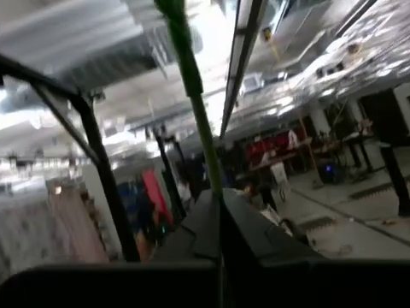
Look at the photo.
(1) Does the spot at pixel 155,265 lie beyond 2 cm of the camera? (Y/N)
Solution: Y
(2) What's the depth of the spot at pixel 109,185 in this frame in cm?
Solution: approximately 87.1 cm
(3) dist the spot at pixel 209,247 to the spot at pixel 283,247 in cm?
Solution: approximately 1.7 cm
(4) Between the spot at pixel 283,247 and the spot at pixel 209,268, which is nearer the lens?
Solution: the spot at pixel 209,268
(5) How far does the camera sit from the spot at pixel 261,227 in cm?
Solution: approximately 7.1 cm
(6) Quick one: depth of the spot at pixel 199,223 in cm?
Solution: approximately 7.3 cm
